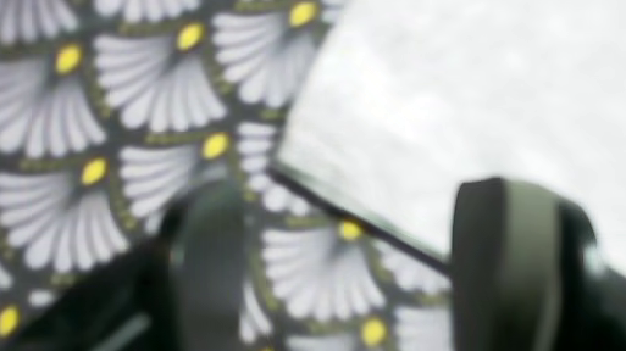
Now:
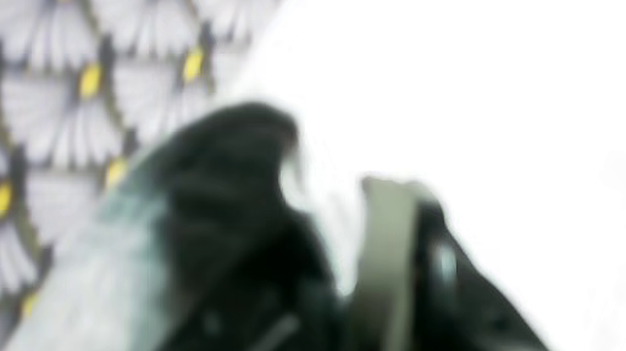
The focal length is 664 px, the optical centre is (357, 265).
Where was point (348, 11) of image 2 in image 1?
out of view
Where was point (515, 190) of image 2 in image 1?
out of view
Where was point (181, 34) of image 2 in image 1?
out of view
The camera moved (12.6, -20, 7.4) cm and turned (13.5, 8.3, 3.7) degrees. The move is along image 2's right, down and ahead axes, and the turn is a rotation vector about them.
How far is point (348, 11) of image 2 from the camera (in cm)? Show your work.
Match in image 1: out of view, so can't triangulate
Depth ≈ 21.0 cm
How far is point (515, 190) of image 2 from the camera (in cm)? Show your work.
Match in image 1: out of view, so can't triangulate
Depth ≈ 21.2 cm
